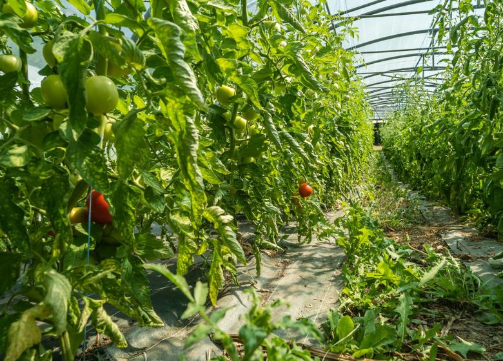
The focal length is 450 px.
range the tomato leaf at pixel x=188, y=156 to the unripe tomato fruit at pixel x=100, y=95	18 centimetres.
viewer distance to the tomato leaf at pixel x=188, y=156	67 centimetres.
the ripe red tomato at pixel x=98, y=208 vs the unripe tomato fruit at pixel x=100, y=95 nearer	The unripe tomato fruit.
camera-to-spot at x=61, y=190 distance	73 centimetres.
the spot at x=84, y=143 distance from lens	70 centimetres.
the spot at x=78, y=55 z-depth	66 centimetres.
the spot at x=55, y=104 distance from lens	72 centimetres.
